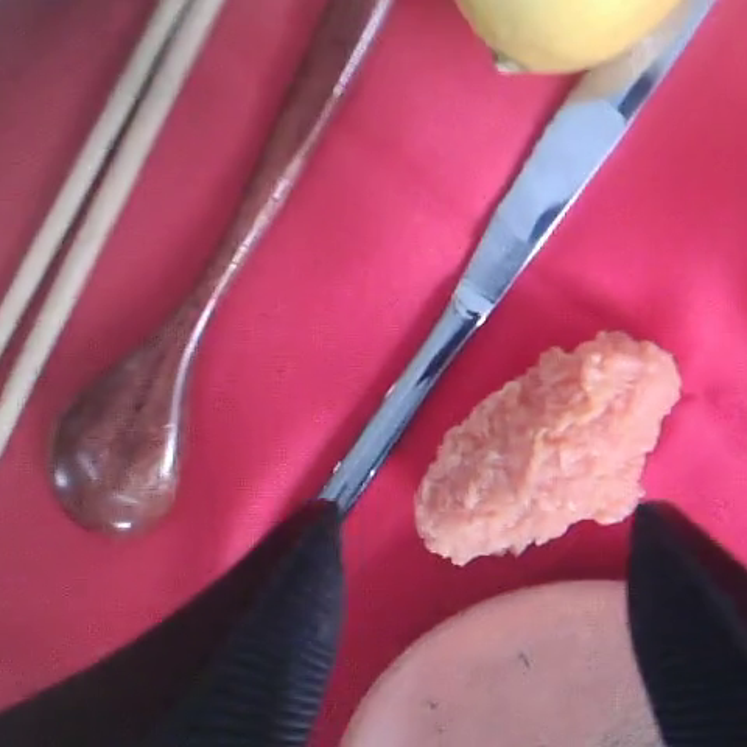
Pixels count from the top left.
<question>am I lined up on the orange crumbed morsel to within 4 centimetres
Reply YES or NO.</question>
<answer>YES</answer>
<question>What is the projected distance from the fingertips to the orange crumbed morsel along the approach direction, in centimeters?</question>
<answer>The gripper's remaining advance to be level with the orange crumbed morsel is 5.4 centimetres.</answer>
